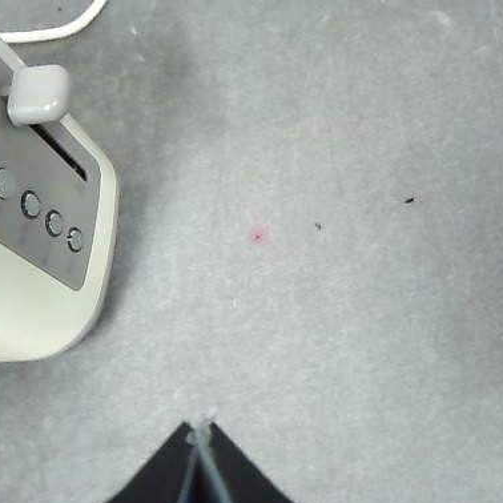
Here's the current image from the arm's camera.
For my lab report, what is the width of the lever at (x=39, y=95), in centimeters? 2.8 cm
